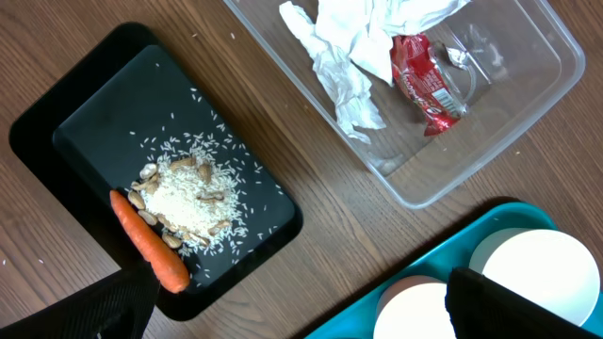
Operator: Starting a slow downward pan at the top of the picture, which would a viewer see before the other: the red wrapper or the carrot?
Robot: the red wrapper
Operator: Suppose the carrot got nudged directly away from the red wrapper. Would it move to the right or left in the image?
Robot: left
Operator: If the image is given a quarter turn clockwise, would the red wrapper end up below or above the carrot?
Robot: below
